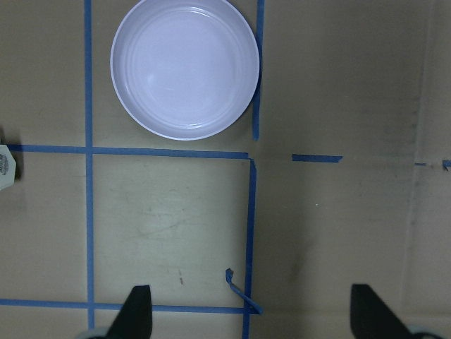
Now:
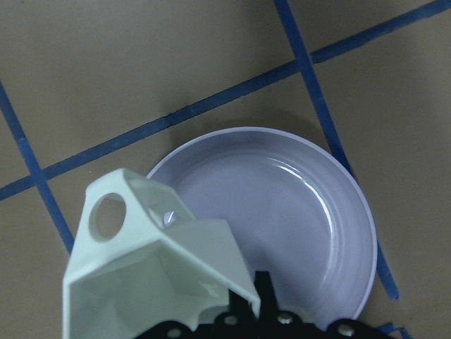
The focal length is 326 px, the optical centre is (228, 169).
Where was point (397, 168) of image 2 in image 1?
[286, 64]
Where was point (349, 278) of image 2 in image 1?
[234, 108]
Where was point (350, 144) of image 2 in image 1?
[267, 38]
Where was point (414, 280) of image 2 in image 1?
[270, 132]
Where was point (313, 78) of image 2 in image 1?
out of view
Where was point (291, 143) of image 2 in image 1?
[234, 16]
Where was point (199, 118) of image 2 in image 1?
out of view
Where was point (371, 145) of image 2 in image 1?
[278, 44]
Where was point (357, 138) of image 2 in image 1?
[272, 36]
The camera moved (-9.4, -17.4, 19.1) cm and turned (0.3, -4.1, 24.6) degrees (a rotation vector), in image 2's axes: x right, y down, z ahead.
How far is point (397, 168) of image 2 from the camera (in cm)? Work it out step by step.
Same point in image 1: (286, 64)
Lens distortion: small
With the camera's turn undone = (286, 64) rotated by (-0.3, 4.1, -24.6) degrees = (260, 45)
Disparity in x = 260 - 397 = -137 px
Pixels from centre = 260 - 228 = 32 px
Depth = (focal length · move right - pixels from centre · move ahead) / disparity = (326 · (-9.4) - 32 · 19.1) / (-137) = (-3064.4 - 611.2) / (-137) = -3675.6 / (-137) = 26.8 cm
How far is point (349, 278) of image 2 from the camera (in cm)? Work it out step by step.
Same point in image 1: (234, 108)
Lens distortion: small
With the camera's turn undone = (234, 108) rotated by (-0.3, 4.1, -24.6) degrees = (231, 108)
Disparity in y = 108 - 278 = -170 px
Pixels from centre = 108 - 169 = -61 px
Depth = (focal length · move down - pixels from centre · move ahead) / disparity = (326 · (-17.4) - (-61) · 19.1) / (-170) = (-5672.4 - (-1165.1)) / (-170) = -4507.3 / (-170) = 26.5 cm
